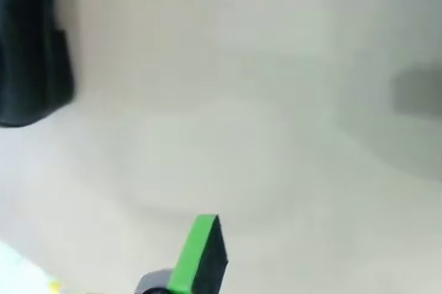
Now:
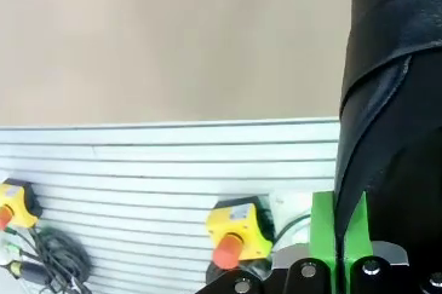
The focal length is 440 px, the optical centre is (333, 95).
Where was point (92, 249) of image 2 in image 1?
out of view
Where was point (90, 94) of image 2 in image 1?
out of view
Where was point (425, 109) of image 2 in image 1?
on the gripper
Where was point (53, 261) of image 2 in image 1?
out of view
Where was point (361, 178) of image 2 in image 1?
on the gripper
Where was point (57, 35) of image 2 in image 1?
[118, 267]
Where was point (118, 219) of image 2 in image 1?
out of view
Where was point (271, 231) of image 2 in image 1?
out of view
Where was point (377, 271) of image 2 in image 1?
on the gripper
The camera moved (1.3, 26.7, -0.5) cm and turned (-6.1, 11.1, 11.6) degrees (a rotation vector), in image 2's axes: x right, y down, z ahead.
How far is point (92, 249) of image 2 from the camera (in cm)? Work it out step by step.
Match in image 1: out of view, so can't triangulate
Depth by eye ≈ 77.1 cm
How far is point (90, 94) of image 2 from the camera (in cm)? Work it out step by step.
Match in image 1: out of view, so can't triangulate
Depth by eye ≈ 43.3 cm
